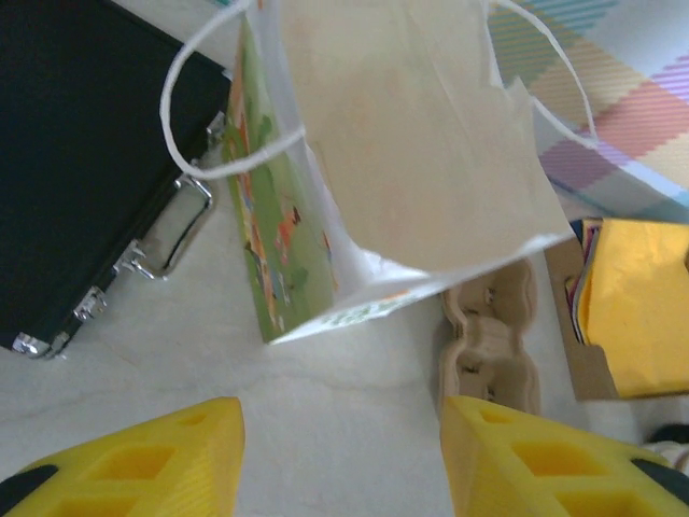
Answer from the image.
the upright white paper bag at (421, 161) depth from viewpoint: 18.5 cm.
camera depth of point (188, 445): 6.9 cm.
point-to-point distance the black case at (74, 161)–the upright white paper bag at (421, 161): 29.1 cm.
